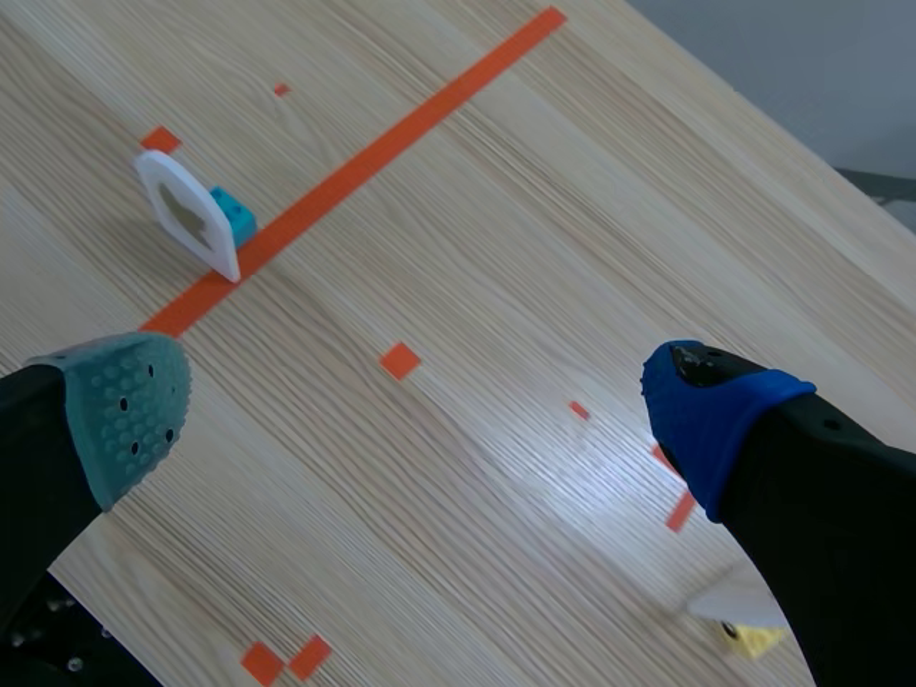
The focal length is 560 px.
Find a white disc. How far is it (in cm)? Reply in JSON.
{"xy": [189, 213], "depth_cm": 30.8}
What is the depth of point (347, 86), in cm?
40.7
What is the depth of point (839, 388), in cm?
41.5
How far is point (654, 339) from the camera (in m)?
0.394
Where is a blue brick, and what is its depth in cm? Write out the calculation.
Pixel: (244, 222)
Endpoints: (225, 191), (248, 239)
Size in the image = √((248 − 225)² + (239 − 191)²) = 53 px
Real size ≈ 3.1 cm
Depth = focal length × real size / size in the image = 560 × 3.1 / 53 = 32.8 cm
